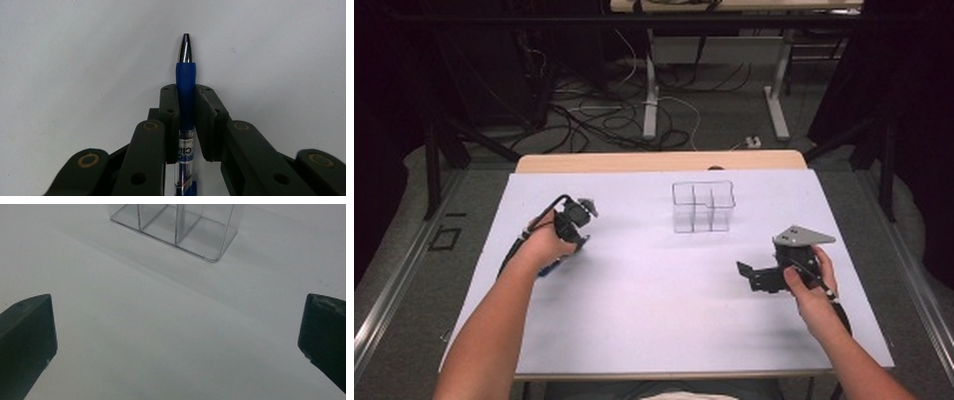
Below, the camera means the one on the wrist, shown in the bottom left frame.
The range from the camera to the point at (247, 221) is 26.9 centimetres.
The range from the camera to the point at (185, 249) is 24.0 centimetres.
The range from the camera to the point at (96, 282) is 21.2 centimetres.
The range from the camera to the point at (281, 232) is 26.1 centimetres.
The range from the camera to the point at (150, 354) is 17.7 centimetres.
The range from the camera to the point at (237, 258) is 23.6 centimetres.
